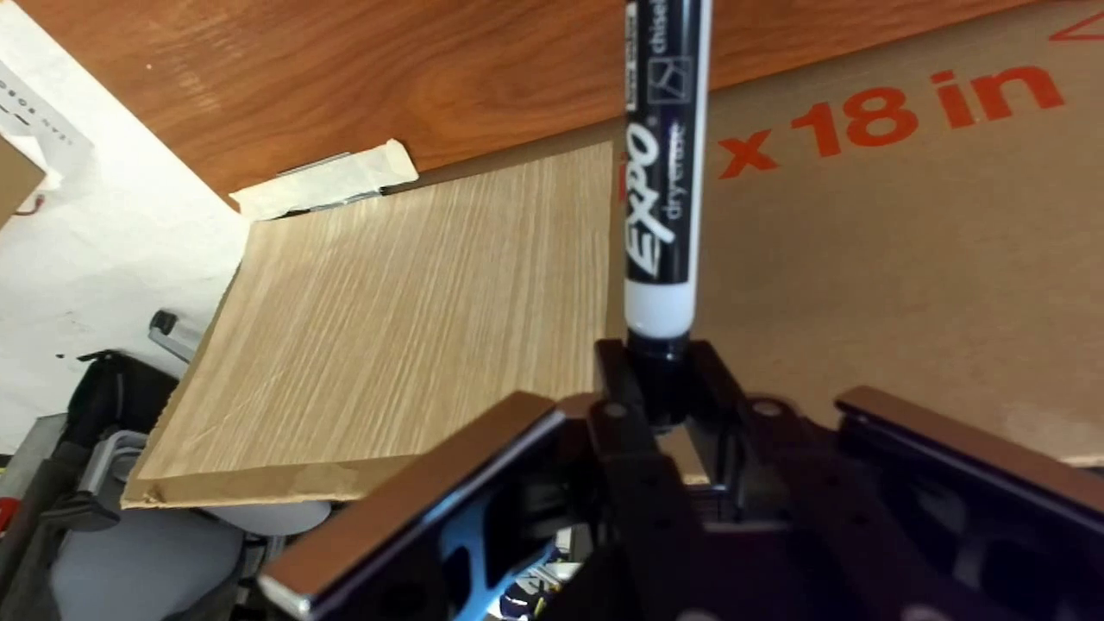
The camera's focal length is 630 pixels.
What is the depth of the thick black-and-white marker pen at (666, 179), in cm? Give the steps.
Actual size ≈ 1.6 cm
Edges: (625, 179), (701, 179)
Apparent size = 701 − 625 = 76 px
Depth = focal length × actual size / apparent size = 630 × 1.6 / 76 = 13.3 cm
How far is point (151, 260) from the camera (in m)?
1.63
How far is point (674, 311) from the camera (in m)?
0.15
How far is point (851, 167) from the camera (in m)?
0.23
